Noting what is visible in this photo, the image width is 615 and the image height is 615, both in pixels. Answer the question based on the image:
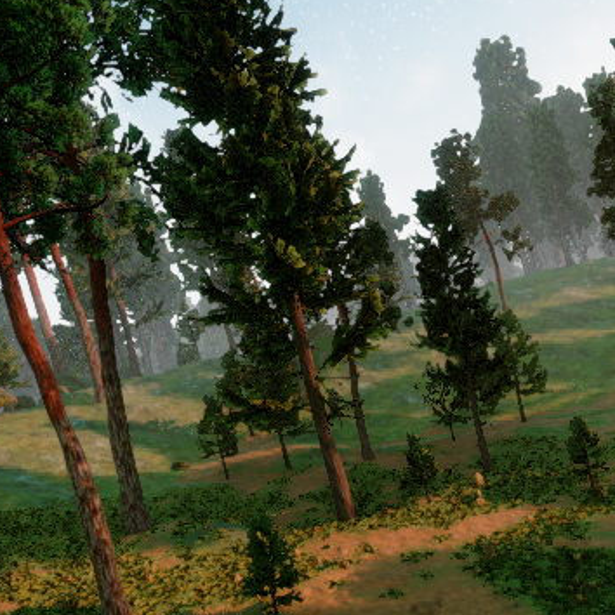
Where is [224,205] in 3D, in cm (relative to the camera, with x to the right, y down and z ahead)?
(-441, -515, 3106)

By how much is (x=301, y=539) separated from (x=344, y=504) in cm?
286

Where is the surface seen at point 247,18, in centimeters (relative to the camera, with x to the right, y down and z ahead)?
(-272, -1282, 2774)

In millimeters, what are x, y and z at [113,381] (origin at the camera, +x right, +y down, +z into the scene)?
(-10418, 4160, 29691)

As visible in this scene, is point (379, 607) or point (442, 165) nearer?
point (379, 607)

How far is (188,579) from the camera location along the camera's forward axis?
20767mm

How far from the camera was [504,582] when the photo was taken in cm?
1694

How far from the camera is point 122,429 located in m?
29.2

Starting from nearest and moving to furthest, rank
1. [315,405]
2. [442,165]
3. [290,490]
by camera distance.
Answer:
[315,405] → [290,490] → [442,165]

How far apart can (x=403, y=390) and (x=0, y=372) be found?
49735 millimetres

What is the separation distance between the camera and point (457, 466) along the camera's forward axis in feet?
106

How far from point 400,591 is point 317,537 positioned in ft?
27.5

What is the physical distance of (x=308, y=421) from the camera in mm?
52779

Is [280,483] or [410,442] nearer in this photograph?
[410,442]

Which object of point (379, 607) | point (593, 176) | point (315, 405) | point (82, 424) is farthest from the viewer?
point (82, 424)

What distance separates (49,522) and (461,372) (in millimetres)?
24845

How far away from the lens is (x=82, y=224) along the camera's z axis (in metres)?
23.2

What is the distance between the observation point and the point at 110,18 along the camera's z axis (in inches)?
811

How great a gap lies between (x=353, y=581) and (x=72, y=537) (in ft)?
54.6

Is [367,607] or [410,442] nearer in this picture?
[367,607]

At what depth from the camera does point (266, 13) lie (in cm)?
2913

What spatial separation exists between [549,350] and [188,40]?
47949 mm

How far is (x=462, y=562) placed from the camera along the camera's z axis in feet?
64.2
